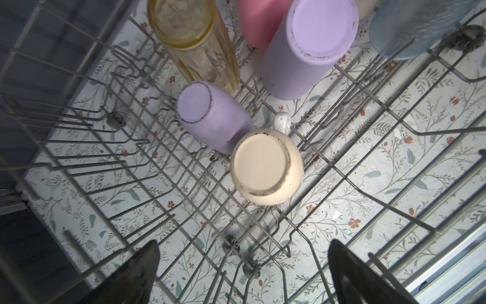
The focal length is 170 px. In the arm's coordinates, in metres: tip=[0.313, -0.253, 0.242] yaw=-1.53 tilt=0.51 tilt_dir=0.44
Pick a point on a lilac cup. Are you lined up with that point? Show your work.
Lilac cup: at (314, 36)
Going straight down, the gripper lands at: (259, 202)
Gap right in the image ≈ 0.050 m
Gap up in the image ≈ 0.142 m
Image right, in the arm's axes = (cos(yaw), sin(yaw)) = (cos(-1.53), sin(-1.53)) = (0.041, -0.999)
Image up, in the arm's axes = (-sin(yaw), cos(yaw)) = (0.999, 0.041)
Move = gap right * image right + gap up * image up = 0.050 * (0.041, -0.999) + 0.142 * (0.999, 0.041) = (0.144, -0.044) m
New position = tip + move = (0.313, -0.253) + (0.144, -0.044) = (0.457, -0.297) m
Distance to move = sqrt(0.144^2 + (-0.044)^2) = 0.151 m
Lined up (within 0.02 m)? 0.151 >= 0.02, so no
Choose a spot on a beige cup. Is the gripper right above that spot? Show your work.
Beige cup: at (267, 167)
Going straight down, the gripper lands at: (259, 202)
Gap right in the image ≈ 0.007 m
Gap up in the image ≈ 0.036 m
Image right, in the arm's axes = (cos(yaw), sin(yaw)) = (cos(-1.53), sin(-1.53)) = (0.041, -0.999)
Image up, in the arm's axes = (-sin(yaw), cos(yaw)) = (0.999, 0.041)
Move = gap right * image right + gap up * image up = 0.007 * (0.041, -0.999) + 0.036 * (0.999, 0.041) = (0.036, -0.006) m
New position = tip + move = (0.313, -0.253) + (0.036, -0.006) = (0.349, -0.259) m
Distance to move = sqrt(0.036^2 + (-0.006)^2) = 0.036 m
Lined up (within 0.02 m)? 0.036 >= 0.02, so no
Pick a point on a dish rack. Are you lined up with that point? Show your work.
Dish rack: at (169, 197)
Going straight down, the gripper lands at: (259, 202)
Gap right in the image ≈ -0.205 m
Gap up in the image ≈ -0.038 m (measured in the arm's xy plane; from this camera angle, the point appears above the landing spot)
Image right, in the arm's axes = (cos(yaw), sin(yaw)) = (cos(-1.53), sin(-1.53)) = (0.041, -0.999)
Image up, in the arm's axes = (-sin(yaw), cos(yaw)) = (0.999, 0.041)
Move = gap right * image right + gap up * image up = -0.205 * (0.041, -0.999) + (-0.038) * (0.999, 0.041) = (-0.046, 0.203) m
New position = tip + move = (0.313, -0.253) + (-0.046, 0.203) = (0.267, -0.050) m
Distance to move = sqrt((-0.046)^2 + 0.203^2) = 0.208 m
Lined up (within 0.02 m)? 0.208 >= 0.02, so no
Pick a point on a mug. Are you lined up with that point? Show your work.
Mug: at (215, 118)
Going straight down, the gripper lands at: (259, 202)
Gap right in the image ≈ -0.048 m
Gap up in the image ≈ 0.085 m
Image right, in the arm's axes = (cos(yaw), sin(yaw)) = (cos(-1.53), sin(-1.53)) = (0.041, -0.999)
Image up, in the arm's axes = (-sin(yaw), cos(yaw)) = (0.999, 0.041)
Move = gap right * image right + gap up * image up = -0.048 * (0.041, -0.999) + 0.085 * (0.999, 0.041) = (0.083, 0.051) m
New position = tip + move = (0.313, -0.253) + (0.083, 0.051) = (0.396, -0.202) m
Distance to move = sqrt(0.083^2 + 0.051^2) = 0.097 m
Lined up (within 0.02 m)? 0.097 >= 0.02, so no
